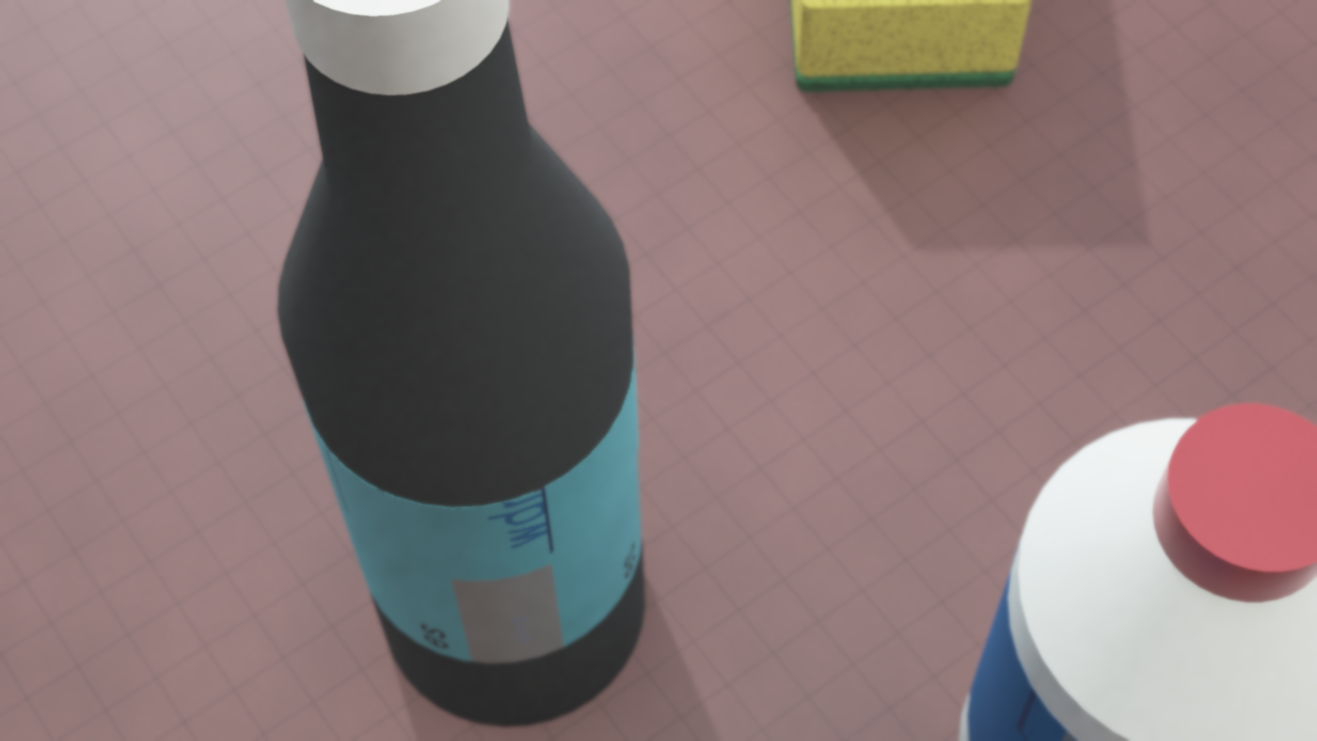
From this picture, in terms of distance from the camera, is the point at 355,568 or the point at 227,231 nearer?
the point at 355,568

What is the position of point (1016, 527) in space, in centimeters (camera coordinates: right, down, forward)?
(8.3, 3.6, 48.3)

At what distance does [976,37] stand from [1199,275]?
0.081 m

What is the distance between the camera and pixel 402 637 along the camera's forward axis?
435 mm

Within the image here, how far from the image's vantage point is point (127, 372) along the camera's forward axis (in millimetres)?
506

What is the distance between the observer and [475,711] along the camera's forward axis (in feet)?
1.492

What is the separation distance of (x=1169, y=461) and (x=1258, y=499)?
0.050 feet

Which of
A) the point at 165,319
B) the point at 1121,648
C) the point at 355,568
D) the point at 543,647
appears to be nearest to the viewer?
the point at 1121,648

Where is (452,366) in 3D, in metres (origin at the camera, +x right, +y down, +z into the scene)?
(-0.032, -0.001, 0.329)

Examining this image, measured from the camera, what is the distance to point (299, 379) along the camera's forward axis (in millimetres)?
350

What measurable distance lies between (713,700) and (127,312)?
0.174 meters

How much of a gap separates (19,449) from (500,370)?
20.8 cm

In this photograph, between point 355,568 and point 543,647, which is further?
point 355,568

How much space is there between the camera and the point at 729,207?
1.726ft

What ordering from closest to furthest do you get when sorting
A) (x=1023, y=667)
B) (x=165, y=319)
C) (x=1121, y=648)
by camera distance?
1. (x=1121, y=648)
2. (x=1023, y=667)
3. (x=165, y=319)

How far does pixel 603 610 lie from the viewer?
1.402 feet

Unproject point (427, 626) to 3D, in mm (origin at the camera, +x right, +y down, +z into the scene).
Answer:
(-46, 51, 416)

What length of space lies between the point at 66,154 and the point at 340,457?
211mm

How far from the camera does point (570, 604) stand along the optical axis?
41.2 cm

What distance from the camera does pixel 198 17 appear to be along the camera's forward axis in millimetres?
557

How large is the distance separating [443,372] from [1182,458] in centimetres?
12.1

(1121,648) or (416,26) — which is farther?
(1121,648)

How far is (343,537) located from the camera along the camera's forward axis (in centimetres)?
48.4
